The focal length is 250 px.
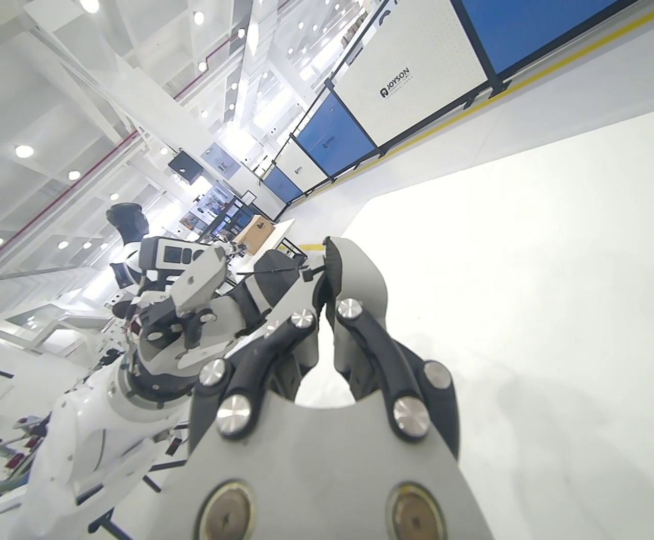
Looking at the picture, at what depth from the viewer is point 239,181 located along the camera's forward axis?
476.2cm

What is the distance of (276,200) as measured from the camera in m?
5.45

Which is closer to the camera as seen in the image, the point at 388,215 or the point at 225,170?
the point at 388,215

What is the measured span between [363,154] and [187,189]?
157.89 inches

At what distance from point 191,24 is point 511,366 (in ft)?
18.77

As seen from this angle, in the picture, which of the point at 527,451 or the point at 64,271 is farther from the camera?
the point at 64,271

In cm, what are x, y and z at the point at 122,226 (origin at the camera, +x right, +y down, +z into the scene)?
(-131.4, -19.1, 142.7)

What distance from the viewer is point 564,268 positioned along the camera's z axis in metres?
0.23

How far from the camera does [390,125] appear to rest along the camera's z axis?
101.59 inches

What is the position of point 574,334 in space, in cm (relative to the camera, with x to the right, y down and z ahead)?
(20.0, 6.5, 19.1)

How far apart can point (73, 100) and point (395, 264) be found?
5340 millimetres

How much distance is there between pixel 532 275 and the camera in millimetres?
243

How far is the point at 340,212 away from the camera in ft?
9.38

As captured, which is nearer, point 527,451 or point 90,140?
point 527,451

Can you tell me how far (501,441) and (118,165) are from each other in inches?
240.38

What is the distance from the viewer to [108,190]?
179.46 inches

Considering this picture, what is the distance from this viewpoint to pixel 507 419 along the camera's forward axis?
187 mm
